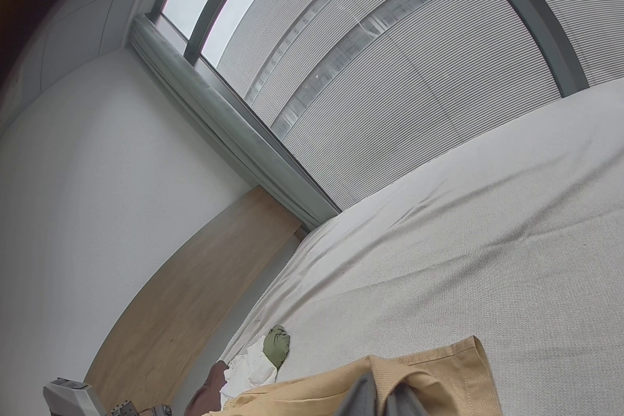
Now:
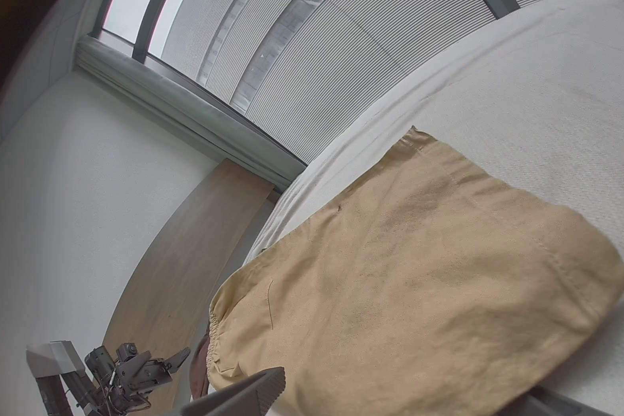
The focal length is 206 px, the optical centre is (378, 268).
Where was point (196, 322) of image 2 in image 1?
[198, 352]
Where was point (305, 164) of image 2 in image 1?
[336, 210]
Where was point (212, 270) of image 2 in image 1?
[224, 302]
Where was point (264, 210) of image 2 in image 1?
[287, 248]
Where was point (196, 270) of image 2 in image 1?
[207, 299]
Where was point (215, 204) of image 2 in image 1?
[239, 232]
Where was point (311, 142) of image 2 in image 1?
[347, 186]
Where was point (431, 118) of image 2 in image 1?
[500, 309]
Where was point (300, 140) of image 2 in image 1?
[336, 180]
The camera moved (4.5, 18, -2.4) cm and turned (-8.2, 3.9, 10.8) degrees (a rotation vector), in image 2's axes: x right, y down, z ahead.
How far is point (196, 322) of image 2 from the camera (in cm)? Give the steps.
In image 1: (198, 352)
Lens distortion: too large to triangulate
Depth: about 72.1 cm
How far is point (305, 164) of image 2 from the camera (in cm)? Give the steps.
In image 1: (336, 210)
Lens distortion: too large to triangulate
Depth: about 118.4 cm
